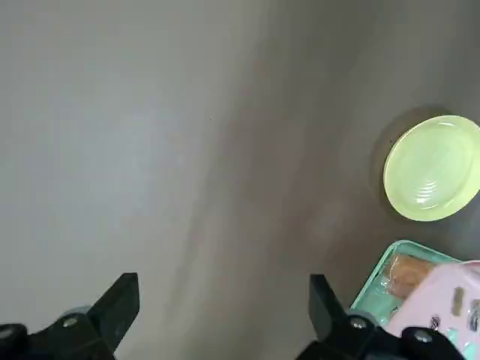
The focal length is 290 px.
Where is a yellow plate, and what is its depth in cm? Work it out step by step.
Location: (432, 164)
Opposite edges: (431, 118), (431, 220)
Size in the image = 220 - 118 = 102 px
Actual size ≈ 18.2 cm
Depth = focal length · actual size / size in the image = 290 · 18.2 / 102 = 51.7 cm
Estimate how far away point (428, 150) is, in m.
0.492
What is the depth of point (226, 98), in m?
0.445
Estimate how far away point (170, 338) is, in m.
0.570
